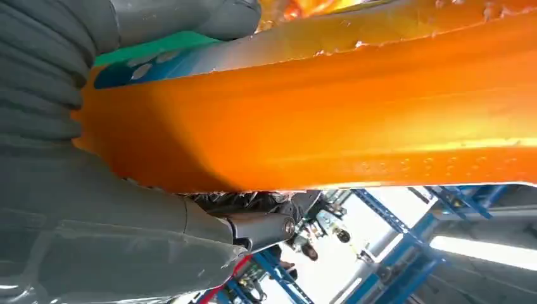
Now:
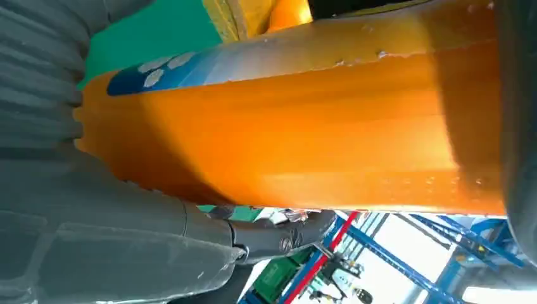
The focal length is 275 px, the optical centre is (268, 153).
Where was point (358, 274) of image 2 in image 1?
[340, 216]
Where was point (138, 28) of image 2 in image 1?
out of view
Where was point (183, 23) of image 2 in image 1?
out of view
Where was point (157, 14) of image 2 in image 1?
out of view
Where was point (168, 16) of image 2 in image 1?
out of view
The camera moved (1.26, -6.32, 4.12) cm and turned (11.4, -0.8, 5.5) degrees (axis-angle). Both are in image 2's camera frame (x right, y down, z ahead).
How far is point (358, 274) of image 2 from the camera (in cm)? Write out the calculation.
Same point in image 1: (340, 216)
Lens distortion: small
Without the rotation = (340, 216) rotated by (-11.4, 0.8, -5.5) degrees = (358, 269)
Disparity in y = 269 - 274 = -5 px, too small to triangulate
Depth by eye ≈ 383.3 cm
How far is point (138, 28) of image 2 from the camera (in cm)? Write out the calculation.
Same point in image 1: out of view, so can't triangulate
Depth by eye ≈ 26.9 cm
